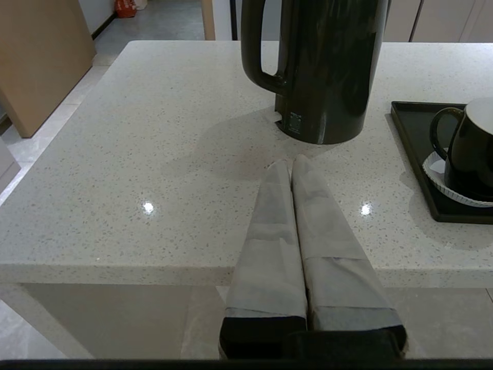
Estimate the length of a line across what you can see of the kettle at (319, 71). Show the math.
Physical span ~ 16.8 cm
Edges: (245, 71), (374, 71)
Apparent span = 374 - 245 = 129 px
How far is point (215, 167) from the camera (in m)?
0.446
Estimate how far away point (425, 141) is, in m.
0.482
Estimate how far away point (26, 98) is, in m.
2.011
